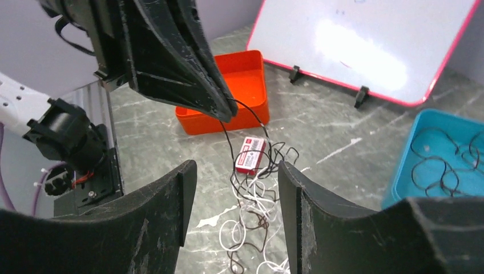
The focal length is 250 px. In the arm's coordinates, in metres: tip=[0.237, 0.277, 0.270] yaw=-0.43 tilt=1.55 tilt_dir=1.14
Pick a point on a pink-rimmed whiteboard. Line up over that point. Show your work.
Pink-rimmed whiteboard: pixel (375, 44)
Spot straight below the gripper: (268, 263)
Offset right in the image ≈ 0.230 m
Offset up in the image ≈ 0.348 m
Image right, in the arm's axes = (cos(yaw), sin(yaw)) = (cos(-0.43), sin(-0.43)) = (0.909, -0.417)
Image up, in the arm's axes = (-sin(yaw), cos(yaw)) = (0.417, 0.909)
Move = offset right · image right + offset up · image up = 0.230 · (0.909, -0.417) + 0.348 · (0.417, 0.909) = (0.354, 0.220) m
Target = tip + move = (0.237, 0.277) + (0.354, 0.220) = (0.591, 0.497) m
Length of the move = √(0.354² + 0.220²) = 0.417 m
Lined up before the move (within 0.02 m)? 0.417 ≥ 0.02, so no
